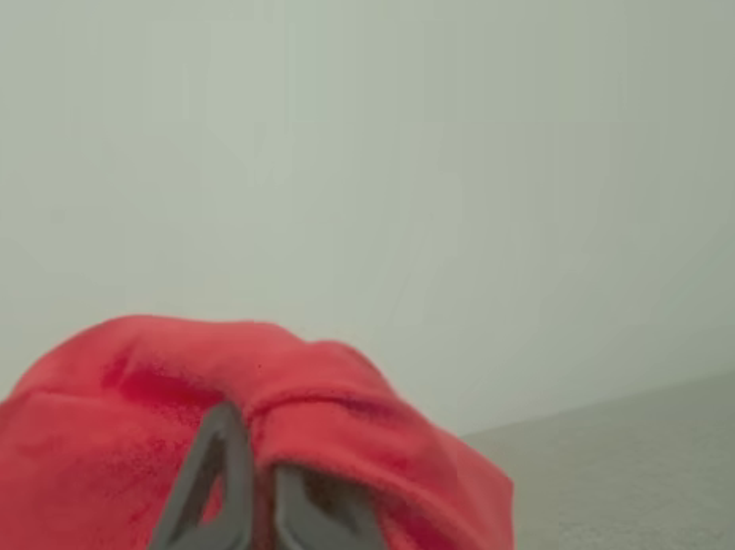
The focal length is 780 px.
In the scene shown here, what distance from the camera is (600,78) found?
0.710 metres

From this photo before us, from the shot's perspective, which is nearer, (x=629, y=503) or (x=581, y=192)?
(x=629, y=503)

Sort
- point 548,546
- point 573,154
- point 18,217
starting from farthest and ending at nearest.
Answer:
point 573,154 > point 18,217 > point 548,546

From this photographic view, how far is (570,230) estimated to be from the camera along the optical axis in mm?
742

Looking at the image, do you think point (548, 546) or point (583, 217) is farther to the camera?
point (583, 217)

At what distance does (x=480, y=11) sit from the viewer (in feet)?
2.170

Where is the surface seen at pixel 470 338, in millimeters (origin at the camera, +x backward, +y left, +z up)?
(-745, -92, -59)

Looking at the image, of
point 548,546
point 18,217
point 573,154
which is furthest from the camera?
point 573,154

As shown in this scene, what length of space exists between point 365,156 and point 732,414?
0.329m

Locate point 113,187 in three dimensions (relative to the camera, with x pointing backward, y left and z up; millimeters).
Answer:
(-610, 205, 70)

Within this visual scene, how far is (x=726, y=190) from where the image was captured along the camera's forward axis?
779 millimetres

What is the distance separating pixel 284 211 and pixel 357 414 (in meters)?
0.569

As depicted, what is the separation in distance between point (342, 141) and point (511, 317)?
0.769 ft

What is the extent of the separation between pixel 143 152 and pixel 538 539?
403 millimetres

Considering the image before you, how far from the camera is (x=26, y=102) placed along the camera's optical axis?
57.3 cm

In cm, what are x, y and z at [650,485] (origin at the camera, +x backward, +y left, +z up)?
(-45.5, -15.3, -11.7)

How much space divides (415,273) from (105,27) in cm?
33.3

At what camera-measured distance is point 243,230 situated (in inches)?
25.67

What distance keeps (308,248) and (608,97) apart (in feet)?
0.959

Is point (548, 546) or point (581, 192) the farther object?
point (581, 192)

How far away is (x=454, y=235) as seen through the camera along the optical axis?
0.711 metres

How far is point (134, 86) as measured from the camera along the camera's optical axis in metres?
0.595

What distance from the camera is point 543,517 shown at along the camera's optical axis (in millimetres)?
443
